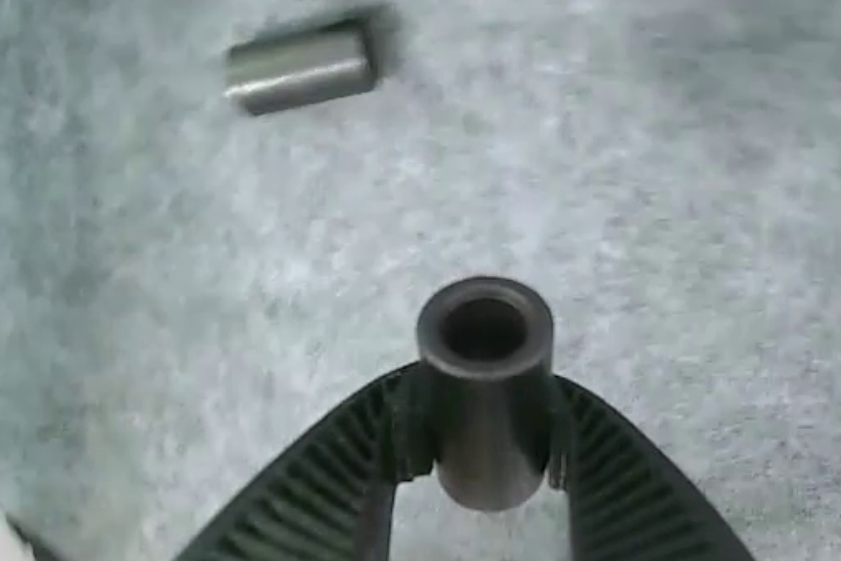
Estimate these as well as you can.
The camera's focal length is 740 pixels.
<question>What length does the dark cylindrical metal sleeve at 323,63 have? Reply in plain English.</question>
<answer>Estimated 1.4 in.</answer>
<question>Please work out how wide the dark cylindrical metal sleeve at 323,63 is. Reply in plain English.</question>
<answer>About 0.7 in, judging by the image.</answer>
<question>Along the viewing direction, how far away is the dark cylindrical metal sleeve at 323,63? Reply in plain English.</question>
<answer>Its depth is about 7.2 in.</answer>
